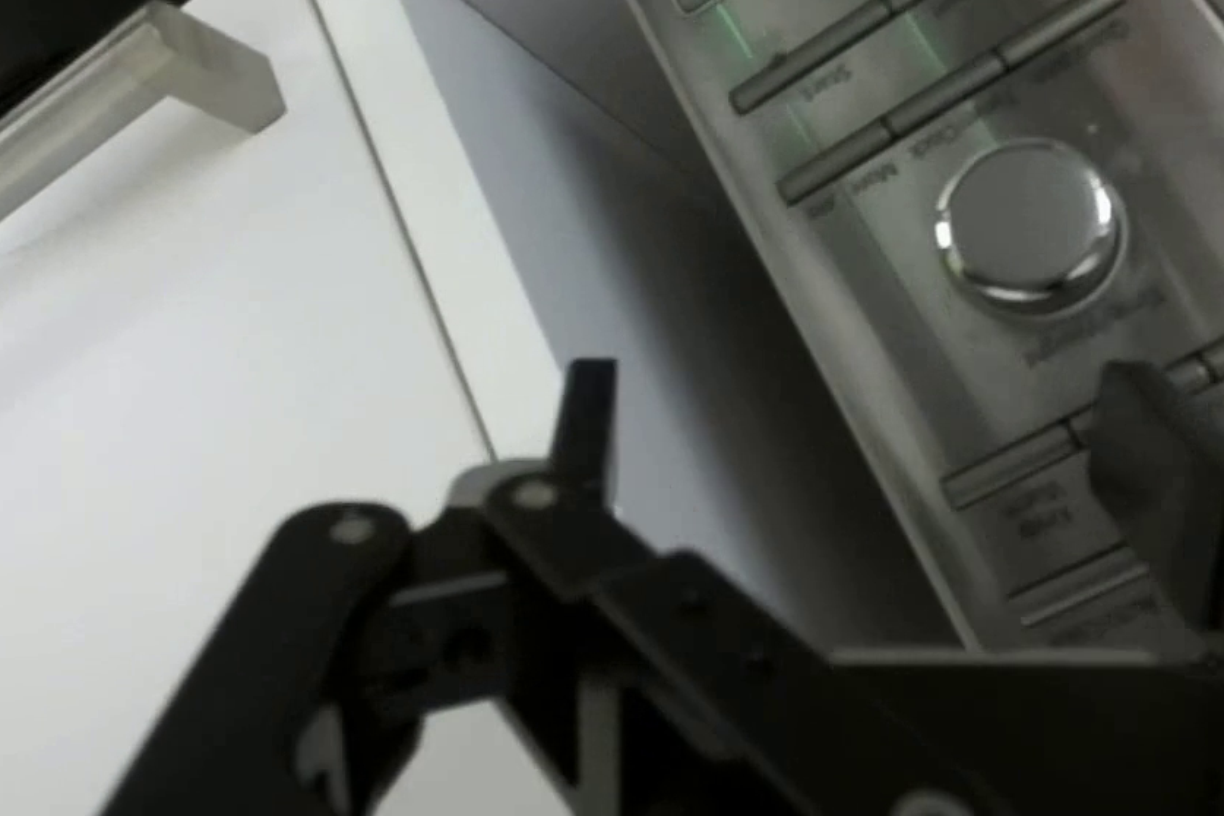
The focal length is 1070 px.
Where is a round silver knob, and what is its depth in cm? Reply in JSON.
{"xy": [1027, 233], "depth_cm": 17.4}
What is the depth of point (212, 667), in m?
0.091
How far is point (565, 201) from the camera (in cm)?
25.8
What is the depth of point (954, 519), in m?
0.182
